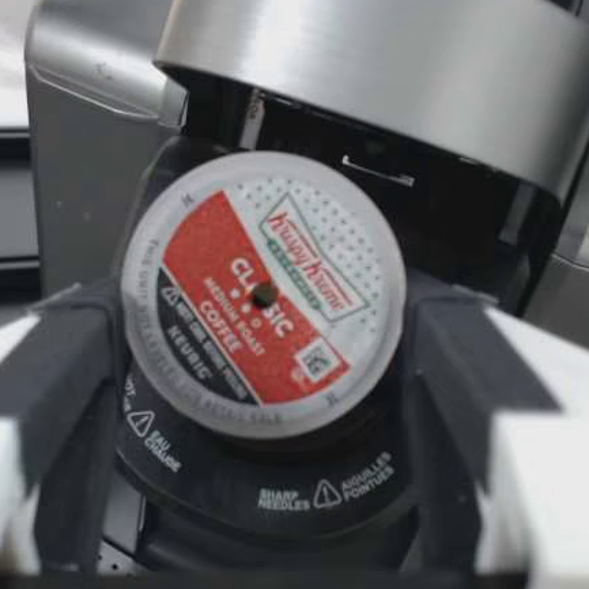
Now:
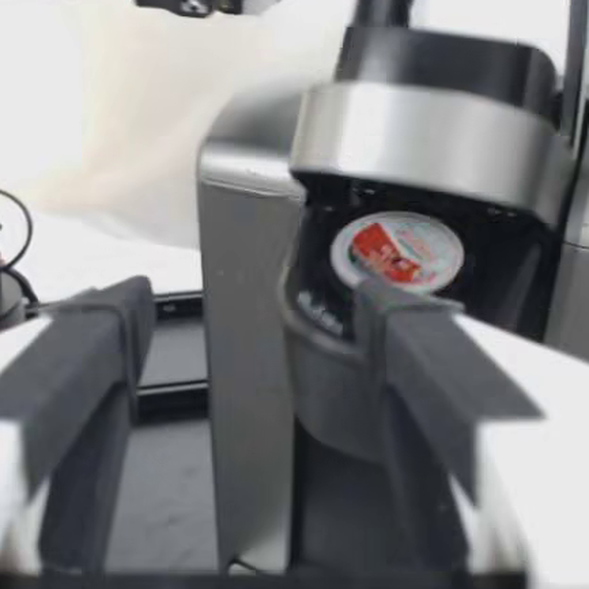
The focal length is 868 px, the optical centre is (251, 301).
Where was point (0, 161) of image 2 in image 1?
out of view
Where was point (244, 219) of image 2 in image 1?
[92, 139]
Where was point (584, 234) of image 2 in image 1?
[586, 243]
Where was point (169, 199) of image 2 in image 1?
out of view
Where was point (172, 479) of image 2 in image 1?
hidden
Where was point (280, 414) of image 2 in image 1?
hidden
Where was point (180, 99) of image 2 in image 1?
out of view
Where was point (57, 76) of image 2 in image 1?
out of view
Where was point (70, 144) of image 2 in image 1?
out of view
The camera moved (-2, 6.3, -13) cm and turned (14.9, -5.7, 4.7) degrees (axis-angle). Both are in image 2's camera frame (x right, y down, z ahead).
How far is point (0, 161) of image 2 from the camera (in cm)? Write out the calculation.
Same point in image 1: out of view, so can't triangulate
Estimated depth ≈ 98.6 cm
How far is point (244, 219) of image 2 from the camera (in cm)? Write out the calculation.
Same point in image 1: (92, 139)
Lens distortion: small
With the camera's turn undone = (92, 139) rotated by (-14.9, 5.7, -4.7) degrees = (179, 377)
Parallax in y = 377 - 219 = 158 px
Pixels from centre = 377 - 301 = 76 px
Depth = (focal length * move down - pixels from centre * move ahead) / parallax = (868 * 6.3 - 76 * (-13)) / 158 = (5468.4 - (-988)) / 158 = 6456.4 / 158 = 40.9 cm
